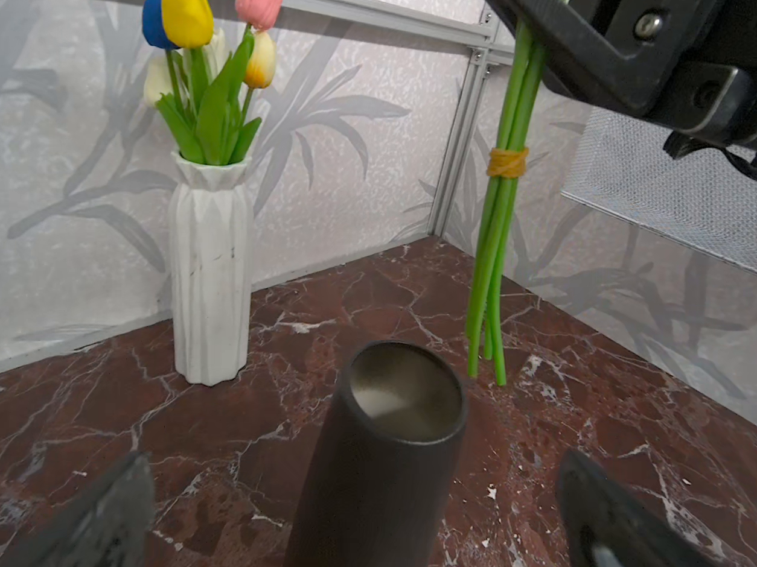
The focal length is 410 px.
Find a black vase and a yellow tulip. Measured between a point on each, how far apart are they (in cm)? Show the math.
Black vase: pixel (375, 493), depth ≈ 19.6 cm
Yellow tulip: pixel (185, 8), depth ≈ 26.3 cm
Gap across the image ≈ 28.2 cm
Depth gap = 26.3 − 19.6 = 6.7 cm
Straight-line distance = √(gap across the image² + depth gap²) = √(28.2² + 6.7²) = 29.0 cm
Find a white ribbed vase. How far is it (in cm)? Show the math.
Location: (209, 212)
Edge pixels: (169, 268), (250, 271)
Apparent span = √((250 − 169)² + (271 − 268)²) = 81 px
Actual span ≈ 7.8 cm
Depth = focal length × actual span / apparent span = 410 × 7.8 / 81 = 39.5 cm
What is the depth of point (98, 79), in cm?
42.2
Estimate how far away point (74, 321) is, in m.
0.504
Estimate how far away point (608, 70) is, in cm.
13.8
